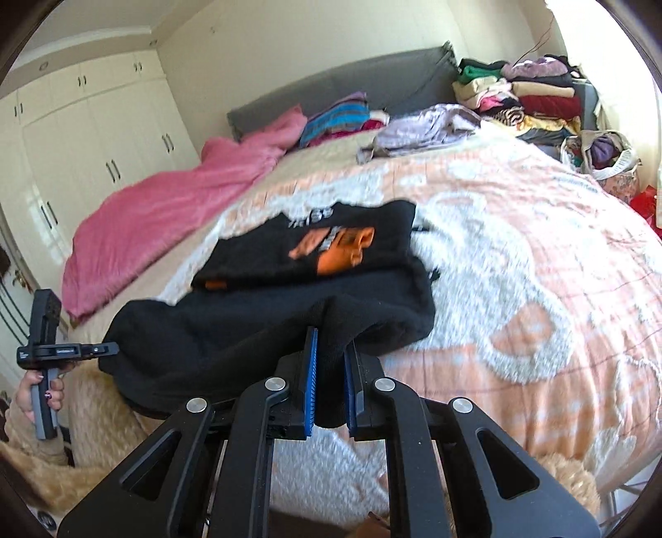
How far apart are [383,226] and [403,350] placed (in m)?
0.200

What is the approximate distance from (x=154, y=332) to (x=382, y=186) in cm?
51.9

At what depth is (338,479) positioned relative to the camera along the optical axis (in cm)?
14.1

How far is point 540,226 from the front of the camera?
0.823ft

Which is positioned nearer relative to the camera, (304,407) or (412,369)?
(304,407)

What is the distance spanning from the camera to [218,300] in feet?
1.135

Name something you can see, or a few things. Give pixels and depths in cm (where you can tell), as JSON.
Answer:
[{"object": "bed", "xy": [538, 257], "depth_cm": 21.4}, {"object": "pink duvet", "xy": [166, 215], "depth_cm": 77.5}, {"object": "black garment", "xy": [265, 331]}, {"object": "grey headboard", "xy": [331, 91], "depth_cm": 175.5}]

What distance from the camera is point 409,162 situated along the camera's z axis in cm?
63.7

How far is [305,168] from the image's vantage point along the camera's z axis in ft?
3.451

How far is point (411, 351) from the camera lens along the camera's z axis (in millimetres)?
204

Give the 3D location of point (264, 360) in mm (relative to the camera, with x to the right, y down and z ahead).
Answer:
(-38, 52, 140)

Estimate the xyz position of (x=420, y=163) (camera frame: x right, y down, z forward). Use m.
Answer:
(0.240, -0.284, 0.595)

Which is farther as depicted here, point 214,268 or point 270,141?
point 270,141

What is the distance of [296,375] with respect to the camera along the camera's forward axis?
0.084 meters

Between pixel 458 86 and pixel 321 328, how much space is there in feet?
7.032

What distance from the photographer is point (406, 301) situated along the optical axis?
23.4cm

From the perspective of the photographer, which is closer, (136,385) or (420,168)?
(136,385)

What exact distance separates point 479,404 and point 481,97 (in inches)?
69.45
